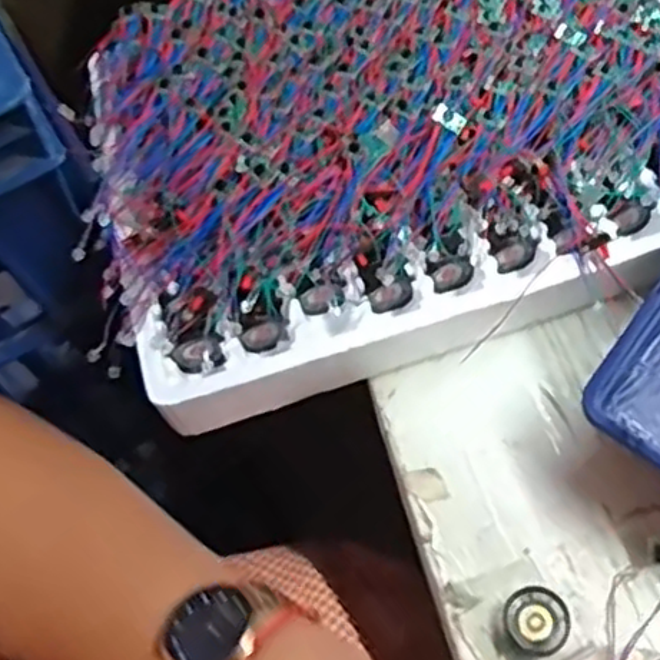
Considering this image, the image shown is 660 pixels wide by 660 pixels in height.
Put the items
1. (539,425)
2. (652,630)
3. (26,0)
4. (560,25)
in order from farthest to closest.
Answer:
(26,0), (560,25), (539,425), (652,630)

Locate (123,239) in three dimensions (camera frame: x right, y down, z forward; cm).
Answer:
(-10.7, -4.8, 44.4)

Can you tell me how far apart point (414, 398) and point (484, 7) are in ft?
0.77

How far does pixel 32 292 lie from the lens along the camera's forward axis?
49.7 centimetres

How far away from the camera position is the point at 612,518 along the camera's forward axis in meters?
0.38

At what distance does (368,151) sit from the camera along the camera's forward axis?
1.412 feet

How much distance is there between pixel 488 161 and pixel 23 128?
0.22 m

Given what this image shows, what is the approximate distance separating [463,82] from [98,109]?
0.21 meters

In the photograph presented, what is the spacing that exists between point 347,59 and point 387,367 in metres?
0.18

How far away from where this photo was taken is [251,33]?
0.48 metres

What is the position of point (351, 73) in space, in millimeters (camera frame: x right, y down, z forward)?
(12, -144, 461)

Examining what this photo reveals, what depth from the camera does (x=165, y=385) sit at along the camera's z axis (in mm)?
398

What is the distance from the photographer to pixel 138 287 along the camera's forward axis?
16.66 inches

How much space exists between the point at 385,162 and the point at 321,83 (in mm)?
67

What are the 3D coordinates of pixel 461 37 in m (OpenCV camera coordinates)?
(0.075, -0.167, 0.462)

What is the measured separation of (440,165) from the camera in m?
0.42

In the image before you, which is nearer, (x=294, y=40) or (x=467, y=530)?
(x=467, y=530)

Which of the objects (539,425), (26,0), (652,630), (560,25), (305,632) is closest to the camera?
(305,632)

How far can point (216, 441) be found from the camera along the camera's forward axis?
69.5 cm

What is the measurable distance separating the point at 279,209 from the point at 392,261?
6.3 cm

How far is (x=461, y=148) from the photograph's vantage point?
42.6 cm

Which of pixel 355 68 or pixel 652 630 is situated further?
pixel 355 68
